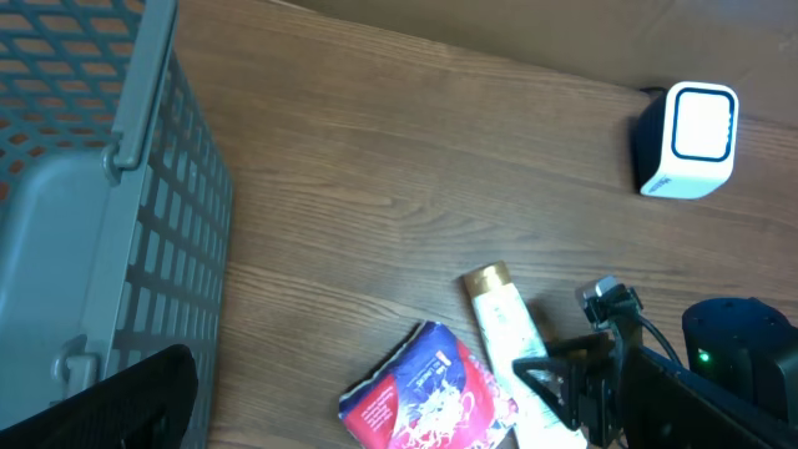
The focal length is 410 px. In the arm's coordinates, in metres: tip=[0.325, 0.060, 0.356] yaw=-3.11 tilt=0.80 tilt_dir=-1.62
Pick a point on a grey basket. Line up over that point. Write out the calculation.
Grey basket: pixel (117, 187)
Where the gripper would land: (370, 367)
Error right in the picture ≈ -0.138 m
Error up in the picture ≈ 0.086 m
Picture right, in the arm's axes = (cos(yaw), sin(yaw)) = (cos(-3.11), sin(-3.11)) = (-1.000, -0.032)
Picture up, in the arm's axes = (-sin(yaw), cos(yaw)) = (0.032, -1.000)
Move = error right * picture right + error up * picture up = -0.138 * (-1.000, -0.032) + 0.086 * (0.032, -1.000) = (0.141, -0.082) m
Goal = tip + move = (0.325, 0.060) + (0.141, -0.082) = (0.466, -0.022) m
Distance to move = sqrt(0.141^2 + (-0.082)^2) = 0.163 m
Lined up already (within 0.02 m)? 0.163 >= 0.02, so no
